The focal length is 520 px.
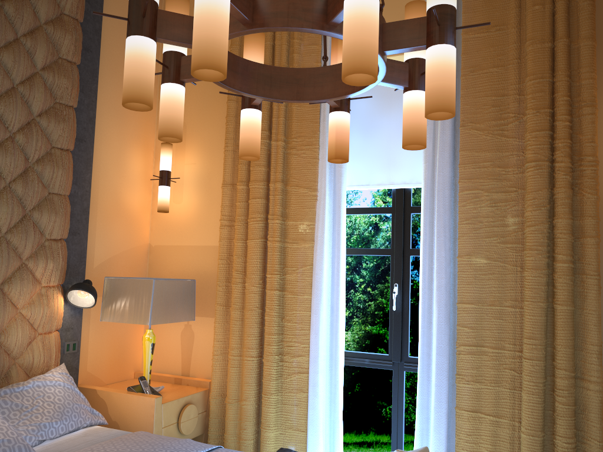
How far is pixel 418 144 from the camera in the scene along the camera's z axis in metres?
1.84

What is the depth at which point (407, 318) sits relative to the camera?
3631 millimetres

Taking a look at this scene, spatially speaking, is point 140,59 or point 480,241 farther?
point 480,241

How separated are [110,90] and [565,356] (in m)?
3.47

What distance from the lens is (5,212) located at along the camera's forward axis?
2968 millimetres

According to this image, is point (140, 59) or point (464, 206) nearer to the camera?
point (140, 59)

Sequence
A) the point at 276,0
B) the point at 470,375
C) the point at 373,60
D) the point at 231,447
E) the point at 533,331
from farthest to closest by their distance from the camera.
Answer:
the point at 231,447, the point at 470,375, the point at 533,331, the point at 276,0, the point at 373,60

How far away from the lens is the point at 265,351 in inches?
139

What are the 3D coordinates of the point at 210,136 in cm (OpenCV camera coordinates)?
(-72, -79, 411)

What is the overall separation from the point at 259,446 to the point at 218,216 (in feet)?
5.55

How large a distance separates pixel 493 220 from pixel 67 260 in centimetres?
271

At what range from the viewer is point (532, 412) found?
2.85 meters

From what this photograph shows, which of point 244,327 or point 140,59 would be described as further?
point 244,327

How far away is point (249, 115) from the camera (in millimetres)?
2121

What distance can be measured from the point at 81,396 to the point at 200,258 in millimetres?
1313

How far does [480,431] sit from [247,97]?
230cm

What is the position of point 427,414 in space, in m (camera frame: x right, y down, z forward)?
(0.77, 1.09, 3.21)

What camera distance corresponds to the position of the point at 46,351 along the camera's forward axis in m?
3.22

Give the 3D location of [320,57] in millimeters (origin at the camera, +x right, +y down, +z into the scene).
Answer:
(129, -1247, 3623)

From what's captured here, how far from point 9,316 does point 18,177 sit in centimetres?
81

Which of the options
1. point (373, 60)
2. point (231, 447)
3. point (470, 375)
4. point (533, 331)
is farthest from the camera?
point (231, 447)

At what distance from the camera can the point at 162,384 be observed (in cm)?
390

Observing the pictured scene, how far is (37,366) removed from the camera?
10.4ft
